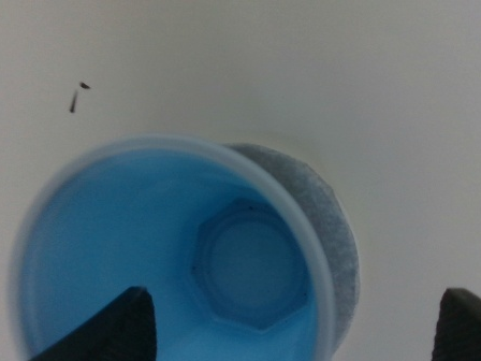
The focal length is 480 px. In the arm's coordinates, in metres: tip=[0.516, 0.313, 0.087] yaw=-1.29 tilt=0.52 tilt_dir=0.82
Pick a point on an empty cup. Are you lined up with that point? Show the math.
Empty cup: at (173, 270)
Spot straight below the gripper: (322, 301)
Offset right in the image ≈ -0.054 m
Offset up in the image ≈ 0.009 m
Image right, in the arm's axes = (cos(yaw), sin(yaw)) = (cos(-1.29), sin(-1.29)) = (0.277, -0.961)
Image up, in the arm's axes = (-sin(yaw), cos(yaw)) = (0.961, 0.277)
Move = offset right · image right + offset up · image up = -0.054 · (0.277, -0.961) + 0.009 · (0.961, 0.277) = (-0.006, 0.054) m
New position = tip + move = (0.516, 0.313) + (-0.006, 0.054) = (0.510, 0.367) m
Distance to move = √((-0.006)² + 0.054²) = 0.054 m
Lined up (within 0.02 m)? 0.054 ≥ 0.02, so no
